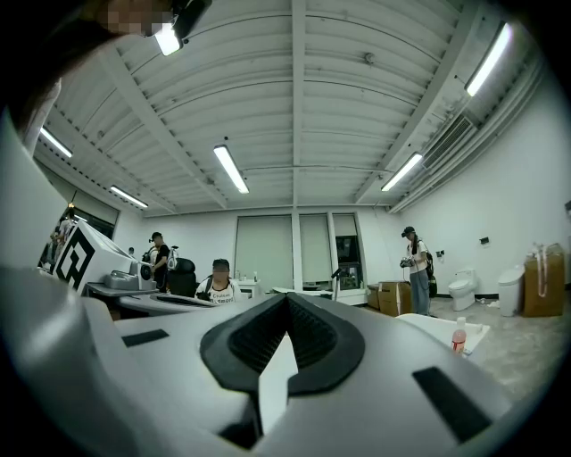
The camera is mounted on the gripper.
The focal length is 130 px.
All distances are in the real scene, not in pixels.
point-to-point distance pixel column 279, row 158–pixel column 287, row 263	2.51 m
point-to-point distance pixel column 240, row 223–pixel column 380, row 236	4.13 m
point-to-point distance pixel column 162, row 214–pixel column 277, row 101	4.98 m
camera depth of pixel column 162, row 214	3.71 m
